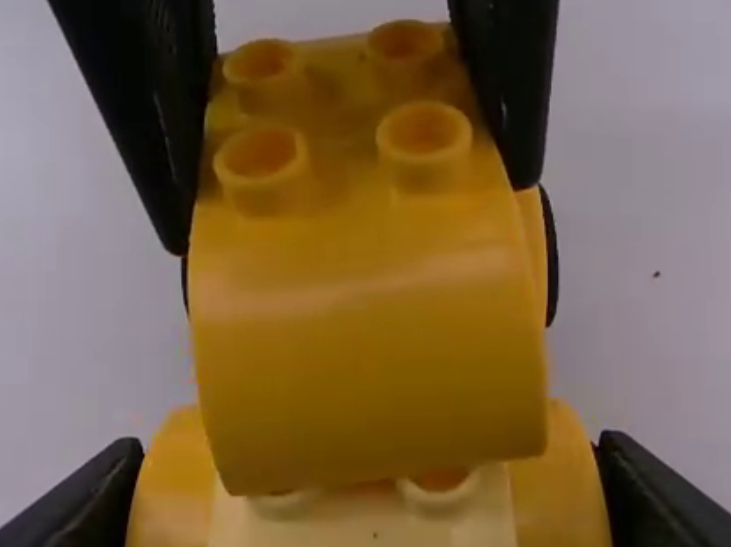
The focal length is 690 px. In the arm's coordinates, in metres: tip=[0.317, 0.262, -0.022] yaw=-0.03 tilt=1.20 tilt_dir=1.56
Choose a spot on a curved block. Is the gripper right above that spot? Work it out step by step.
Curved block: at (367, 356)
Going straight down, the gripper lands at: (373, 475)
Offset right in the picture ≈ 0.001 m
Offset up in the picture ≈ -0.004 m
Picture right, in the arm's axes = (cos(yaw), sin(yaw)) = (cos(-0.03), sin(-0.03)) = (1.000, -0.030)
Picture up, in the arm's axes = (-sin(yaw), cos(yaw)) = (0.030, 1.000)
Move = offset right * picture right + offset up * picture up = 0.001 * (1.000, -0.030) + (-0.004) * (0.030, 1.000) = (0.001, -0.004) m
New position = tip + move = (0.317, 0.262) + (0.001, -0.004) = (0.318, 0.258) m
Distance to move = sqrt(0.001^2 + (-0.004)^2) = 0.004 m
Lined up (within 0.02 m)? 0.004 < 0.02, so yes
